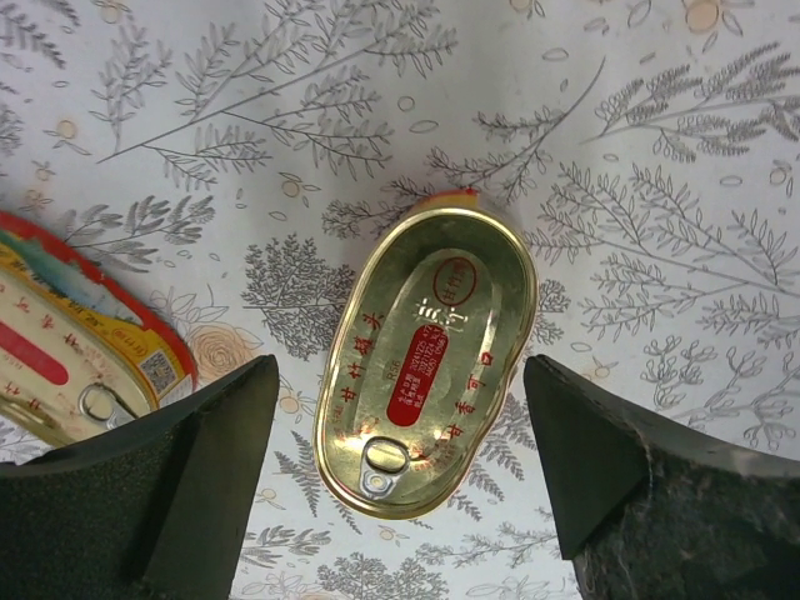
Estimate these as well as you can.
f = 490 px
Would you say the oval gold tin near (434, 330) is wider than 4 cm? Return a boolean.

true

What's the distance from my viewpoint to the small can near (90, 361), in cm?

It's roughly 21.8 cm from the lens.

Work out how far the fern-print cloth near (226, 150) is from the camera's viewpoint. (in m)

Depth: 0.213 m.

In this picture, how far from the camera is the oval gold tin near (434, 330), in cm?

Roughly 18.8 cm.

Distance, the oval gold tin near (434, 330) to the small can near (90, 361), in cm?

They're about 15.6 cm apart.

